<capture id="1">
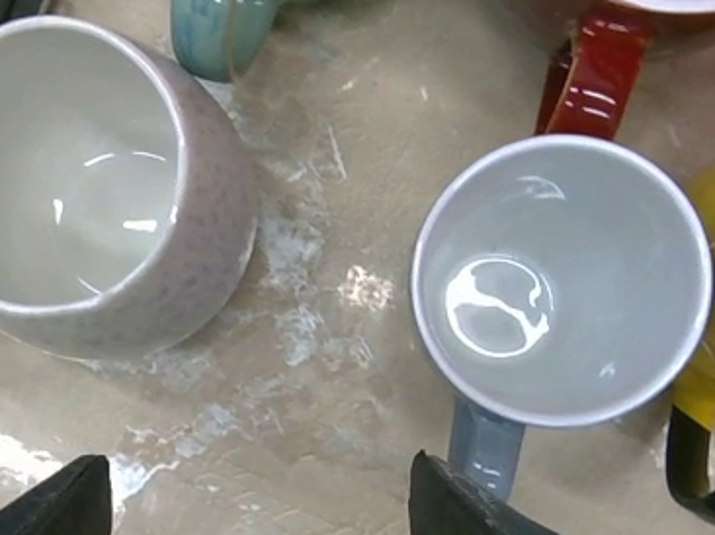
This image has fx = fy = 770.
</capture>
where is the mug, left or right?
left

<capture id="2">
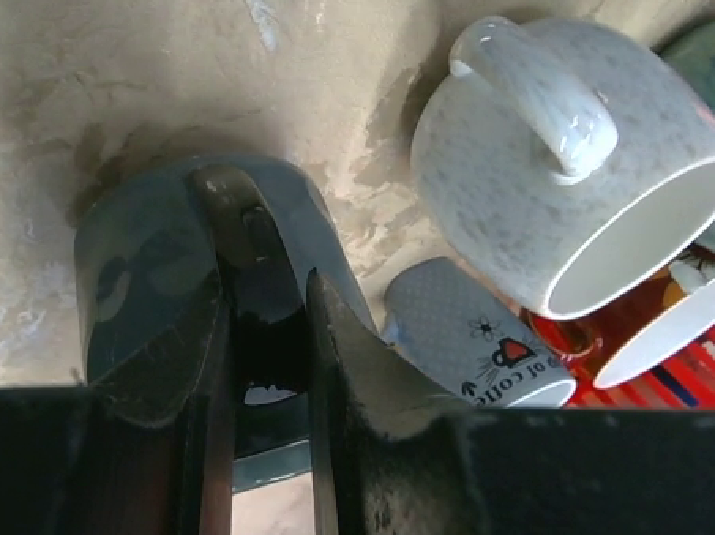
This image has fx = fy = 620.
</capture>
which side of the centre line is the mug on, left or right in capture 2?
right

